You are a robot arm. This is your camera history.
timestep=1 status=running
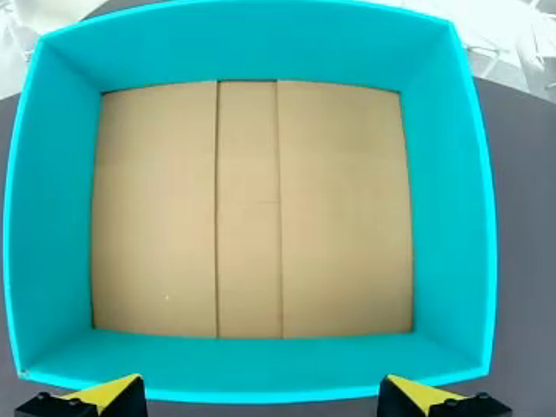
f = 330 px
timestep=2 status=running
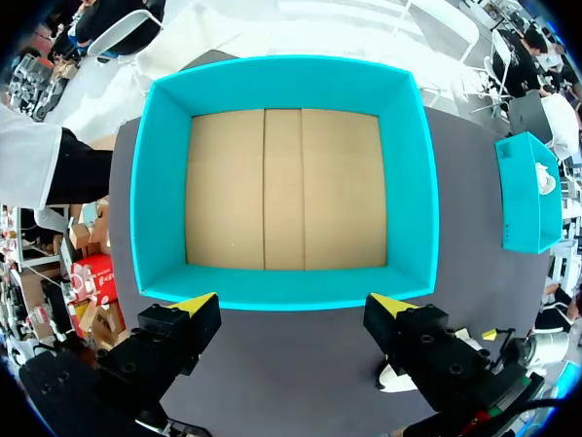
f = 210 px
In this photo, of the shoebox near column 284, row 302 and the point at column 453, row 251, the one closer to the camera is the shoebox near column 284, row 302.
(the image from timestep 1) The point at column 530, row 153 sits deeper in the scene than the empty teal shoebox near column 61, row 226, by 4.2 inches.
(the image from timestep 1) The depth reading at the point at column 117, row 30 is 9.4 inches.
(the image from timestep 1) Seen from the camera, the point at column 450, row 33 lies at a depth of 9.1 inches.
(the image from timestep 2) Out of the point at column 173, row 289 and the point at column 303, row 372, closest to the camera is the point at column 173, row 289.
